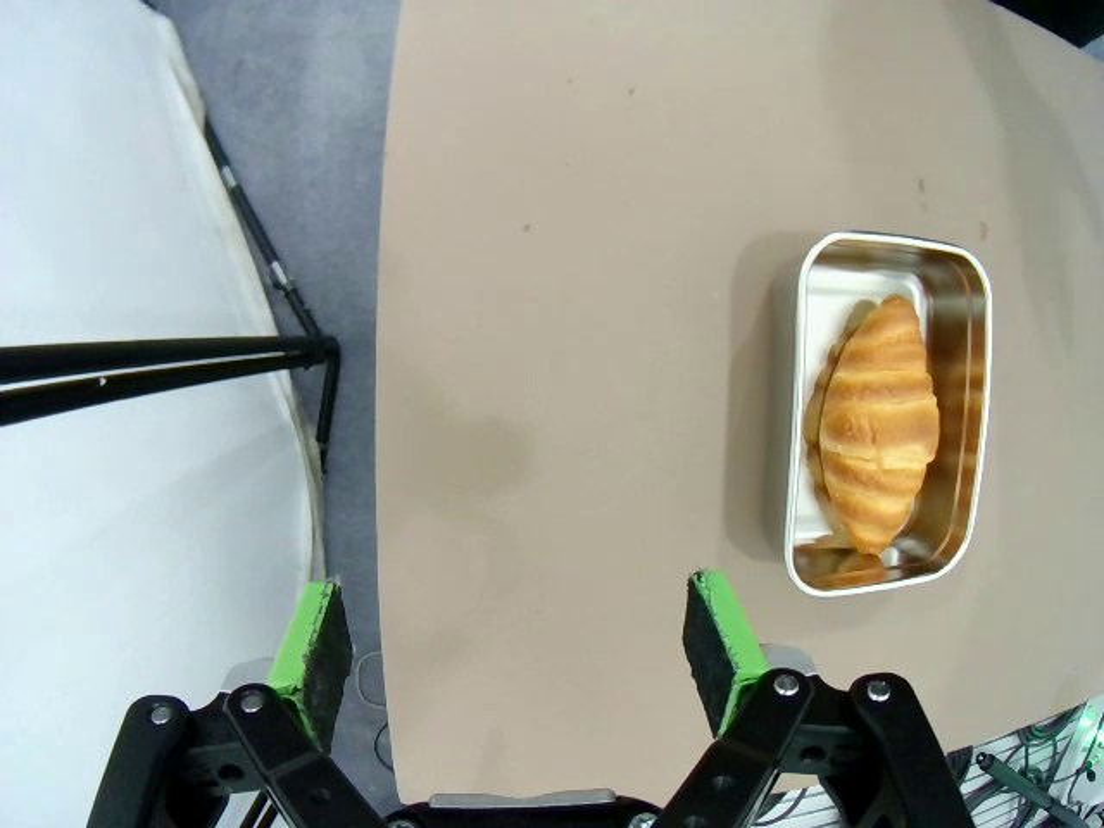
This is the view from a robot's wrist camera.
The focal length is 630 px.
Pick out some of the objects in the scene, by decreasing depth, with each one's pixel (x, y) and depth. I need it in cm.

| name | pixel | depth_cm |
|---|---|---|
| black metal stand | [240, 200] | 107.8 |
| white fabric backdrop | [166, 542] | 70.7 |
| rectangular metal tray | [949, 288] | 30.1 |
| black metal stand | [52, 380] | 30.0 |
| golden brown croissant | [877, 435] | 29.3 |
| black metal stand | [159, 802] | 7.1 |

